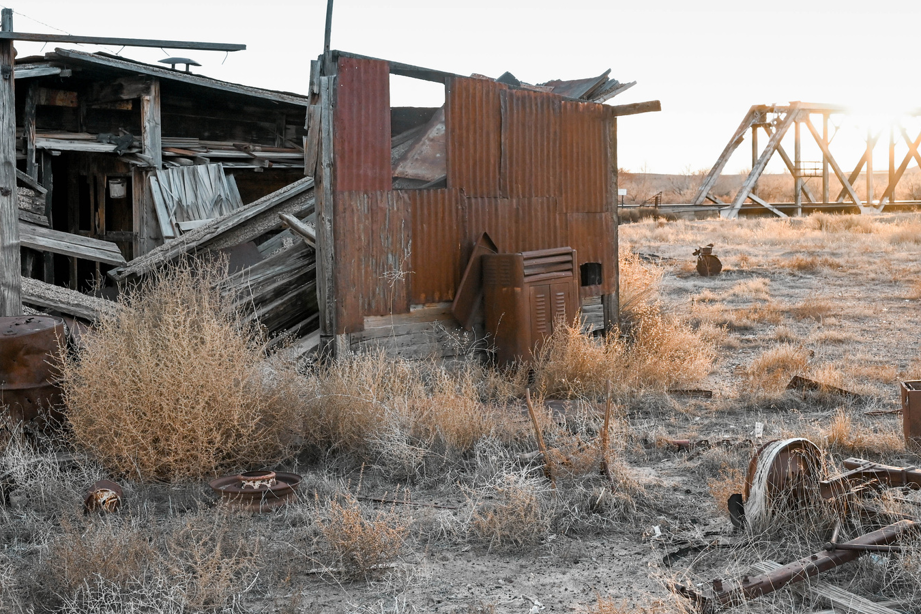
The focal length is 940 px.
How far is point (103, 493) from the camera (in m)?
5.367
